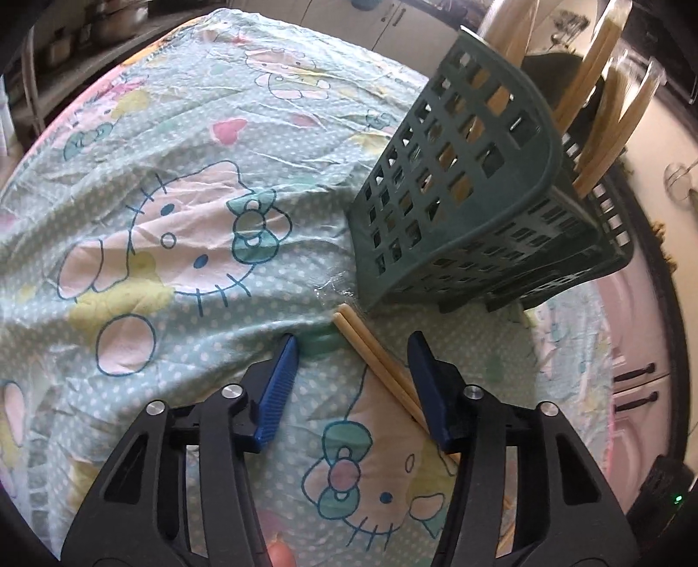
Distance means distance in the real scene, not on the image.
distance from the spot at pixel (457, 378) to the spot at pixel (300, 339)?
About 2.7 inches, straight-line.

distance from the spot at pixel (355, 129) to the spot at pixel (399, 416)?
About 8.2 inches, straight-line.

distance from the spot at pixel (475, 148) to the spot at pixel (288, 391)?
About 4.3 inches, straight-line.

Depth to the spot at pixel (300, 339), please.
Its depth is about 4.6 inches.

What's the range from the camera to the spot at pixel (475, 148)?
Approximately 2.7 inches.

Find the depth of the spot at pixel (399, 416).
It's 4.7 inches away.

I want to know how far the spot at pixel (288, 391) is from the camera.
Around 3.9 inches.

